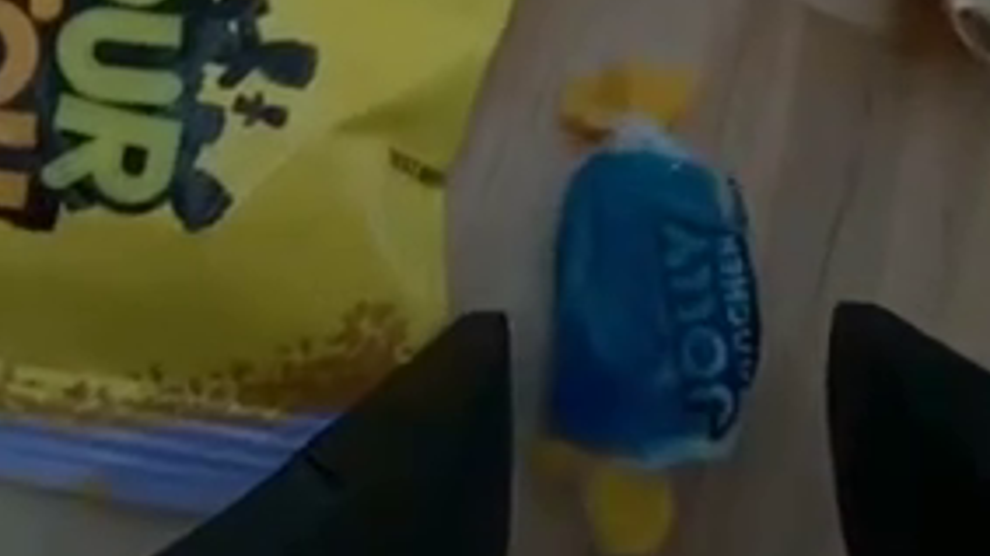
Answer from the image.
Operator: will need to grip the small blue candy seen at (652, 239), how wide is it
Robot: Approx. 2.0 cm.
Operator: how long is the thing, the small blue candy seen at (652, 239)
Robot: Approx. 3.3 cm.
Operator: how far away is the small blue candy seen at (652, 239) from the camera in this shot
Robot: Approx. 11.1 cm.
